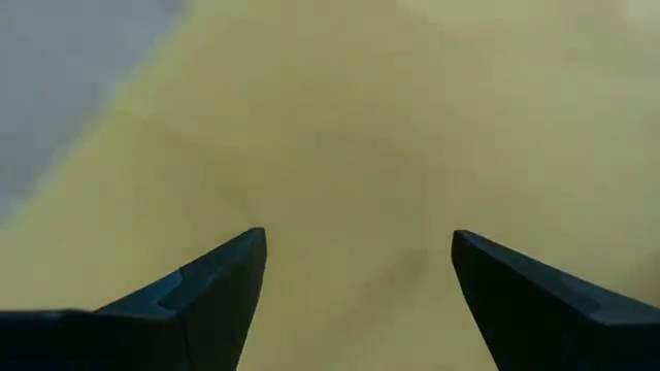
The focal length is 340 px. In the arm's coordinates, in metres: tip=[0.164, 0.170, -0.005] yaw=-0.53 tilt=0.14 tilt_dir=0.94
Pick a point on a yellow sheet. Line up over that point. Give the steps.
Yellow sheet: pixel (351, 155)
Spot straight below the gripper: (361, 235)
Gap right in the image ≈ -0.003 m
Gap up in the image ≈ 0.027 m
Image right, in the arm's axes = (cos(yaw), sin(yaw)) = (cos(-0.53), sin(-0.53)) = (0.863, -0.506)
Image up, in the arm's axes = (-sin(yaw), cos(yaw)) = (0.506, 0.863)
Move = gap right · image right + gap up · image up = -0.003 · (0.863, -0.506) + 0.027 · (0.506, 0.863) = (0.011, 0.025) m
Target = tip + move = (0.164, 0.170) + (0.011, 0.025) = (0.175, 0.195) m
Length of the move = √(0.011² + 0.025²) = 0.027 m
Lined up before moving (within 0.02 m)? 0.027 ≥ 0.02, so no
